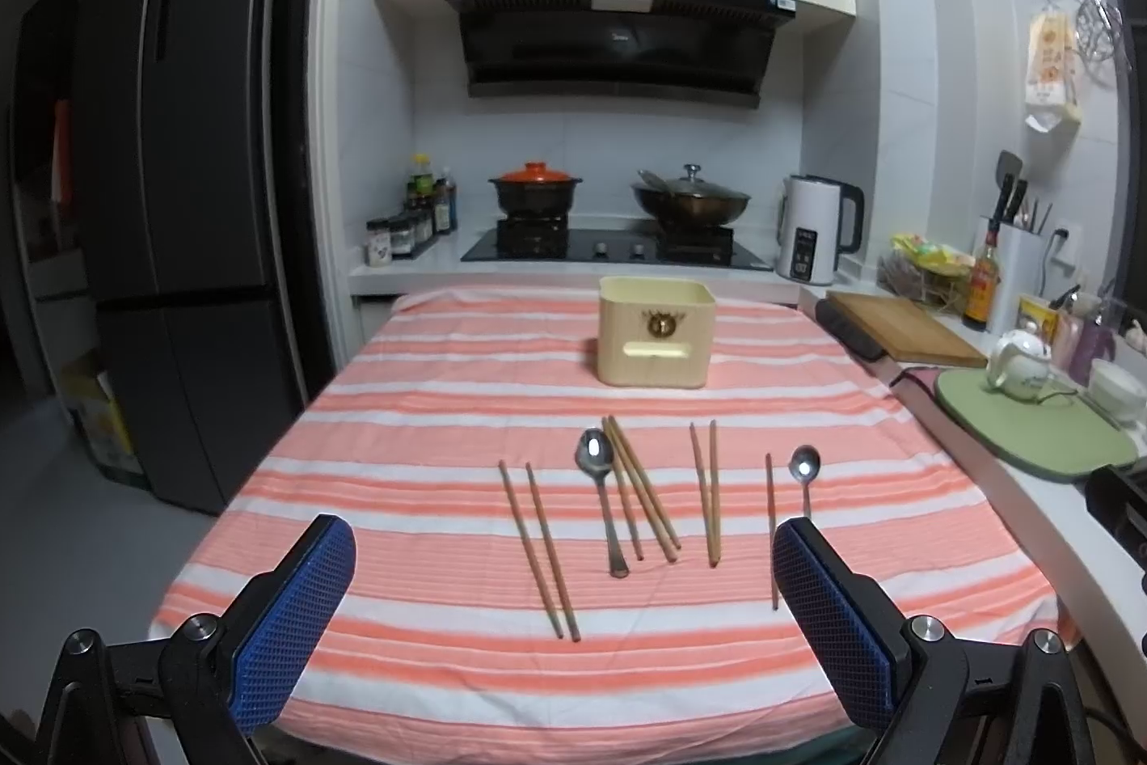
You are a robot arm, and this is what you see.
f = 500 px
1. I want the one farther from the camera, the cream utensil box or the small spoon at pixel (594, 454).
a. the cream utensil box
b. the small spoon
a
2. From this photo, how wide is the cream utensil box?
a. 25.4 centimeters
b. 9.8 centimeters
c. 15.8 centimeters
c
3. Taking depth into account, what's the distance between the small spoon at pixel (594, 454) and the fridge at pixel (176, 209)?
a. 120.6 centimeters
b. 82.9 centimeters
a
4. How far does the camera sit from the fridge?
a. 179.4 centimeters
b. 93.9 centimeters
b
